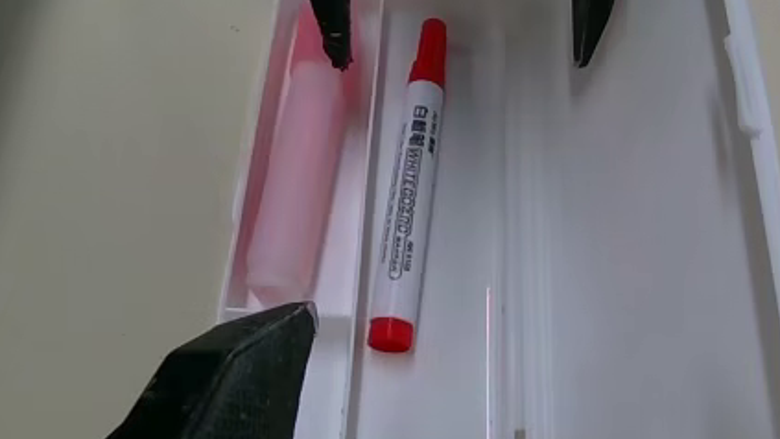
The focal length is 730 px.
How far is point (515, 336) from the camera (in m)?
0.247
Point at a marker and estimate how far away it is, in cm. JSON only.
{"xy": [413, 183], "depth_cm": 24.7}
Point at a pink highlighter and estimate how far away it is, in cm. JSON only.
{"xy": [310, 124], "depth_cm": 25.7}
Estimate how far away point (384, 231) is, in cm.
24.6
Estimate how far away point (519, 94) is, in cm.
28.5
